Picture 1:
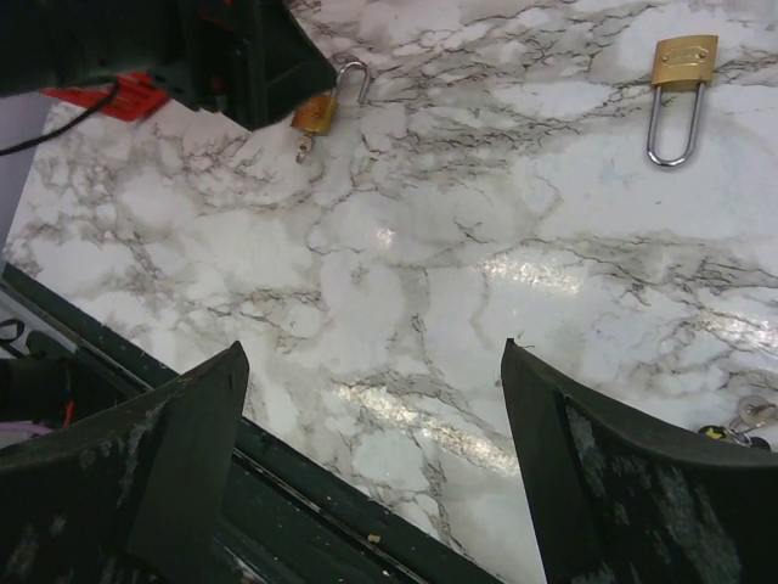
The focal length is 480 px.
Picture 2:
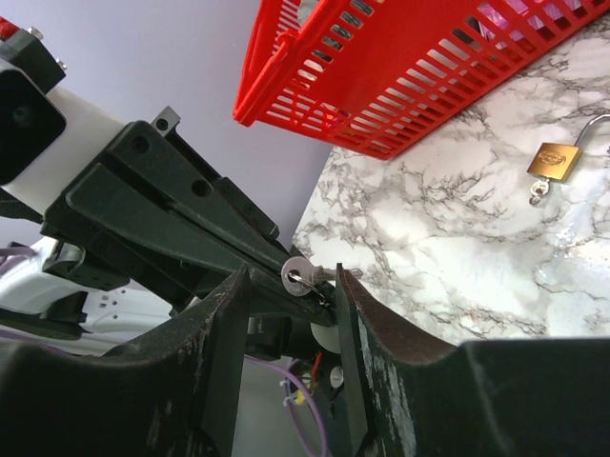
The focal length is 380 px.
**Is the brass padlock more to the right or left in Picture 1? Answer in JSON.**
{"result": "right"}

